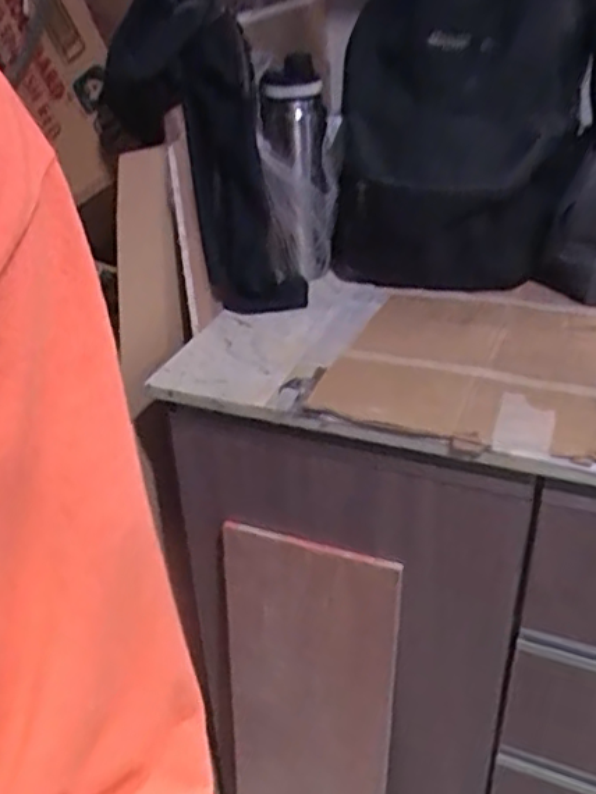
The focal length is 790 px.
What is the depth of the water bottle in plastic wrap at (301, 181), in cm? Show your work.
Endpoints: (287, 55), (316, 280)
Physical size ≈ 28.4 cm
Size in pixels = √((316 - 287)² + (280 - 55)²) = 227 px
Depth = focal length · physical size / size in pixels = 790 · 28.4 / 227 = 98.8 cm
